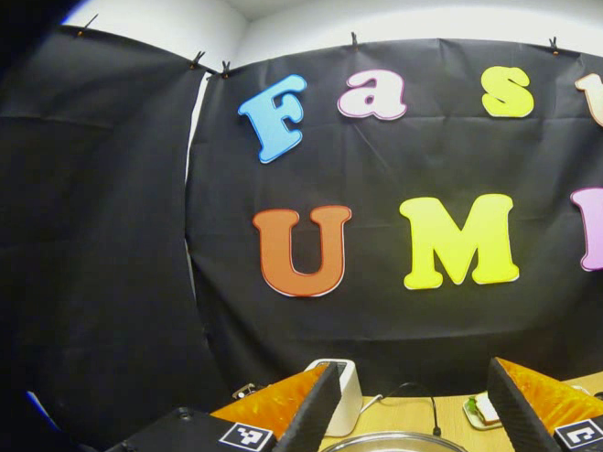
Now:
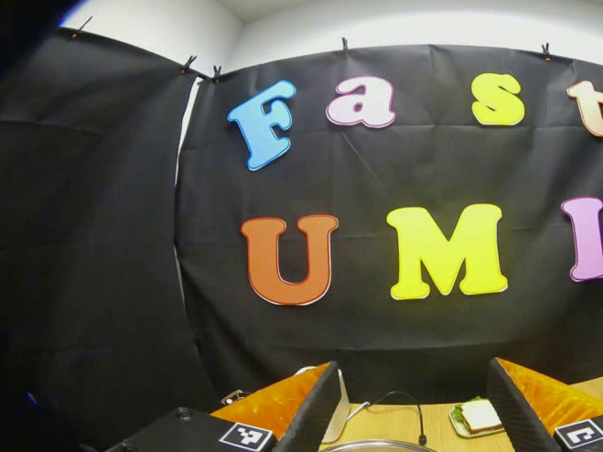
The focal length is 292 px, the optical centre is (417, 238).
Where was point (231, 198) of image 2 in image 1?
[243, 190]
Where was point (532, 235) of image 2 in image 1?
[542, 225]
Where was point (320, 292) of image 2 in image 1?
[334, 283]
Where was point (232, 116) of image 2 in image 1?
[243, 110]
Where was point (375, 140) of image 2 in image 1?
[387, 132]
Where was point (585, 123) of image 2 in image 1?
[593, 115]
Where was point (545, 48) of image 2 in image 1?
[553, 42]
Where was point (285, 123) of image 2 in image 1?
[297, 116]
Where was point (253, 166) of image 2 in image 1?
[264, 158]
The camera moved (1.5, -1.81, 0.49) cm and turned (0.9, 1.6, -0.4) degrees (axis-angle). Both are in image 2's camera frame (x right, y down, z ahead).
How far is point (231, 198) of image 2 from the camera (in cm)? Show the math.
In image 1: (243, 190)
Lens distortion: too large to triangulate
Estimated depth ≈ 80.1 cm
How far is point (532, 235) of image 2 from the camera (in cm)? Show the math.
In image 1: (542, 225)
Lens distortion: too large to triangulate
Estimated depth ≈ 84.6 cm
